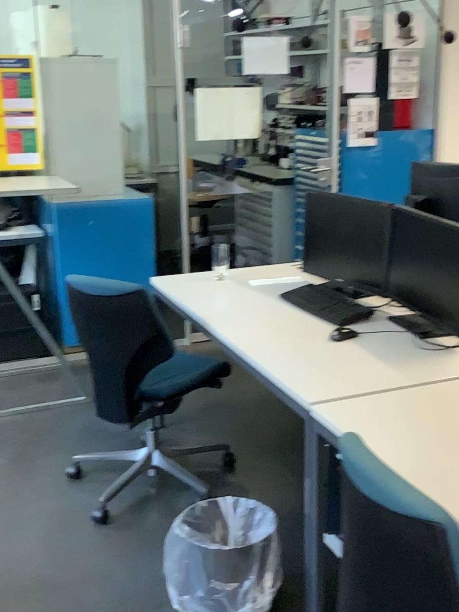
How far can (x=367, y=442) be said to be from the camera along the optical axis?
202 centimetres

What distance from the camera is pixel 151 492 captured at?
327cm

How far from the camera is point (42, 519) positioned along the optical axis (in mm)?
3096

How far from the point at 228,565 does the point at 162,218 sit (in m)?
2.80

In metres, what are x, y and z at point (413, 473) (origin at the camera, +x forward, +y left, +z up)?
(1.86, -0.42, -0.38)

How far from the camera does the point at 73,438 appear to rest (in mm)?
3759

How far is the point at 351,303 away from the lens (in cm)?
309

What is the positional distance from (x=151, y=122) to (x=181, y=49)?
47 cm

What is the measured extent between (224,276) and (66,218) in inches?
53.9

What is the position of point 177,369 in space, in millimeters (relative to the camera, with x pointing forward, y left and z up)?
(3204, 199, -246)

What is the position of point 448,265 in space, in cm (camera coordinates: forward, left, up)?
(273, -73, 14)

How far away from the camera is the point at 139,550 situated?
2.89 metres

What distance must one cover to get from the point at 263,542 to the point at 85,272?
254cm

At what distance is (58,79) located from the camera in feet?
14.8

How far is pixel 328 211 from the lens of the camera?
344cm

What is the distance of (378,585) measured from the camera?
1.36 metres
